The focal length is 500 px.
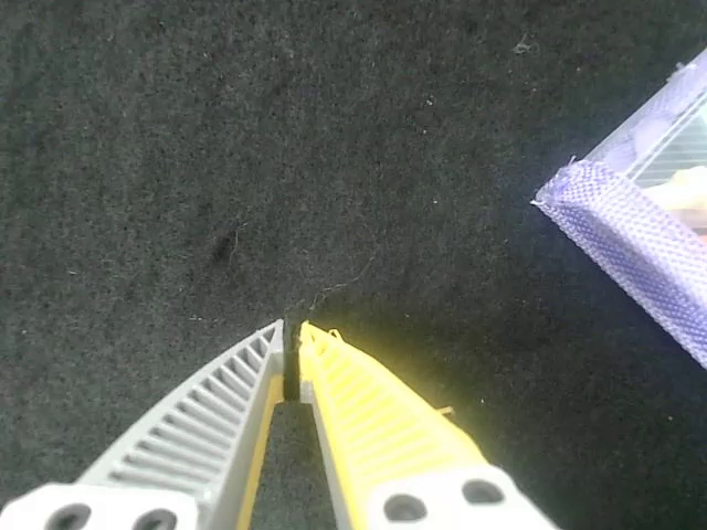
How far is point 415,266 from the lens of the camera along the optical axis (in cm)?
14.9

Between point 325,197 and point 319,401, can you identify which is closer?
point 319,401

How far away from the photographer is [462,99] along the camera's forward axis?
145mm

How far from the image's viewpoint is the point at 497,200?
14.5 centimetres

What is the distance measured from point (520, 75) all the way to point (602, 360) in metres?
0.084

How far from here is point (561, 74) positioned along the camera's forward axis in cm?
14.2

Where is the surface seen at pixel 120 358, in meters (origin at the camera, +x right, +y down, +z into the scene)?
(-0.069, 0.031, 0.159)

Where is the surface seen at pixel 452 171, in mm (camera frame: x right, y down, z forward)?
(32, -25, 145)

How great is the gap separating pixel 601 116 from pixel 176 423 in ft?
0.446

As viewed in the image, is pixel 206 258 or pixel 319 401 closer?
pixel 319 401

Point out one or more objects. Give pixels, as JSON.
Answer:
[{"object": "pouch", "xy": [619, 236]}]

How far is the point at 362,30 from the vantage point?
15.0 cm

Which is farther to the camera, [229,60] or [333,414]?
[229,60]

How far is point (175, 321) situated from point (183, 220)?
0.032 m

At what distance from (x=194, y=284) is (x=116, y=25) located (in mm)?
85

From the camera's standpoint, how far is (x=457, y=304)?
0.147 m

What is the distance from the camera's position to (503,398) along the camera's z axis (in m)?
0.145

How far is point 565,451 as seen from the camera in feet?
0.469
